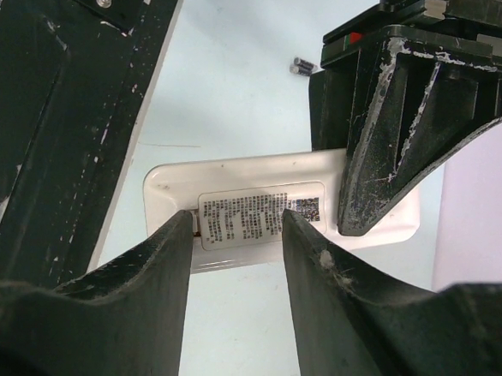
What's the lateral misalignment of the printed label relative to the jaws in millimeters?
right 2 millimetres
The printed label is how far from the camera in millimeters?
155 millimetres
